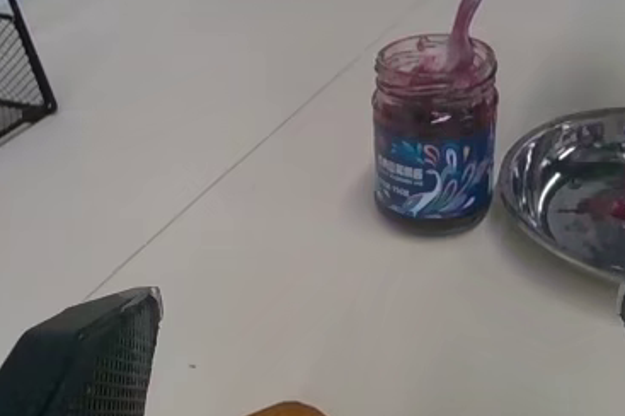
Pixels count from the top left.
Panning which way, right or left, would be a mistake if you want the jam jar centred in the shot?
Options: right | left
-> left
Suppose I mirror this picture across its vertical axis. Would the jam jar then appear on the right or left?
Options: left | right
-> left
